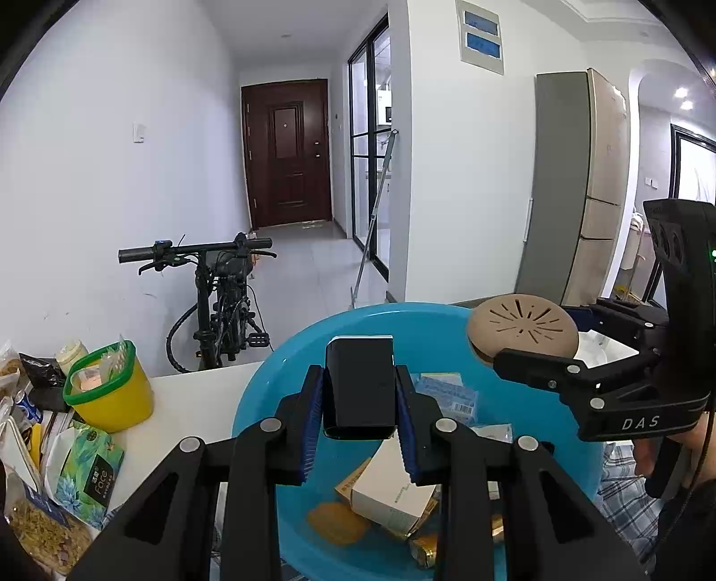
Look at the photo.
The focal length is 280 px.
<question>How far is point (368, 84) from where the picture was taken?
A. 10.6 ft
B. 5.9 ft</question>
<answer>B</answer>
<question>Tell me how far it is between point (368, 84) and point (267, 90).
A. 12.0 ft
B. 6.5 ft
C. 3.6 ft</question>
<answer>B</answer>
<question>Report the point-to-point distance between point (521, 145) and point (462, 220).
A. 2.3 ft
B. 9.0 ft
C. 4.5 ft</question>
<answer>A</answer>
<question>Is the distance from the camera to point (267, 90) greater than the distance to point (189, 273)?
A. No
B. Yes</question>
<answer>B</answer>
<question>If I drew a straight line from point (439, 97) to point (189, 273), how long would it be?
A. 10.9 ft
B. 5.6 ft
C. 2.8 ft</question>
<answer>B</answer>
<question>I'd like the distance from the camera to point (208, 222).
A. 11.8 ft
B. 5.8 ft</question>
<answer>B</answer>
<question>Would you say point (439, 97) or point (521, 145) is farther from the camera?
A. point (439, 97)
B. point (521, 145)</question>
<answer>B</answer>
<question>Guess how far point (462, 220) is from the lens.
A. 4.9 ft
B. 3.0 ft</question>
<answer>A</answer>
